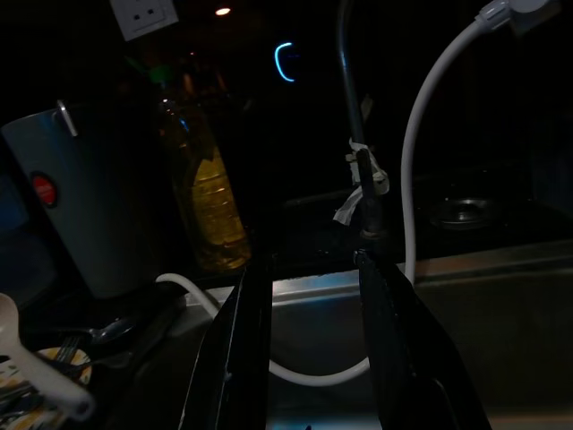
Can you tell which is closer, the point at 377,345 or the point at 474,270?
the point at 377,345

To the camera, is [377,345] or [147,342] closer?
[377,345]

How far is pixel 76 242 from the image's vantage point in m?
0.448

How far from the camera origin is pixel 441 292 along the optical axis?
38.0cm

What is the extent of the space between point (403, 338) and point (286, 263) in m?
0.389

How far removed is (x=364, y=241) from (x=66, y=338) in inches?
14.10

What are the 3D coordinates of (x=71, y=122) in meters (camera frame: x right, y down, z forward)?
(-0.191, -0.075, 0.320)

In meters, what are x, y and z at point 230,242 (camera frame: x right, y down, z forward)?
(-0.073, 0.047, 0.472)

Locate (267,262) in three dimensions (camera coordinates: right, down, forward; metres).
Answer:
(-0.005, 0.015, 0.099)

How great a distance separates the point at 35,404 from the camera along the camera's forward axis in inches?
12.43

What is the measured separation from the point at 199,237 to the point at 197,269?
51mm

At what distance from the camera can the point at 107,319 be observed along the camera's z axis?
0.424 m

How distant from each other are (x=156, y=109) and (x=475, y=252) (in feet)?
1.336

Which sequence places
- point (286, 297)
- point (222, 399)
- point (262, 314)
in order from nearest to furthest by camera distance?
point (222, 399) → point (262, 314) → point (286, 297)

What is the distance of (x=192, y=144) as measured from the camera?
449 millimetres

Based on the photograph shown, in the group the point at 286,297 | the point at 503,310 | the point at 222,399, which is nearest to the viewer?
the point at 222,399

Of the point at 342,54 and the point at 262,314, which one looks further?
the point at 342,54

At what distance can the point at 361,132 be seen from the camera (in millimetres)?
411

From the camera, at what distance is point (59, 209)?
0.432m

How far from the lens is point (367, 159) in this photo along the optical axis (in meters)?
0.389

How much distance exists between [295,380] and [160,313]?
178 mm

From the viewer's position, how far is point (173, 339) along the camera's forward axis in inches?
16.38

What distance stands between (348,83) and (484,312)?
0.913ft
